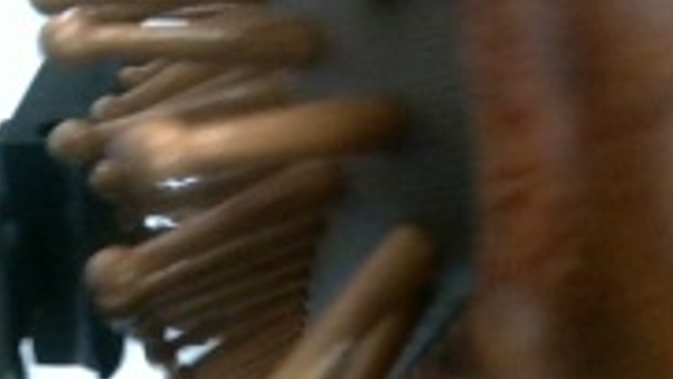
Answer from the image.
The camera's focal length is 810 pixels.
[INFO] the surface at <615, 202> observed depth: 5.5 centimeters.
[INFO] camera depth of the surface at <604, 187>: 5.5 centimeters.
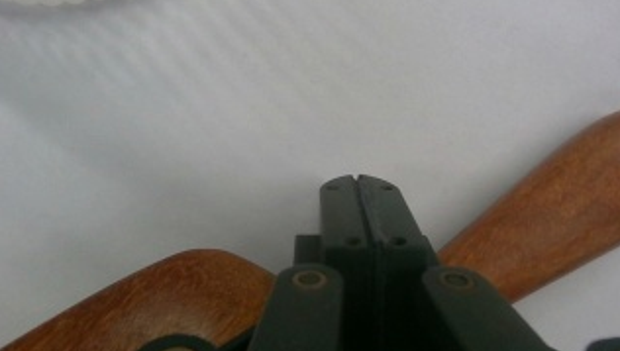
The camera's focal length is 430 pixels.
[INFO] the wooden scoop @ <579, 200> observed depth: 10.1 centimeters.
[INFO] camera depth of the surface at <254, 138>: 12.6 centimeters.
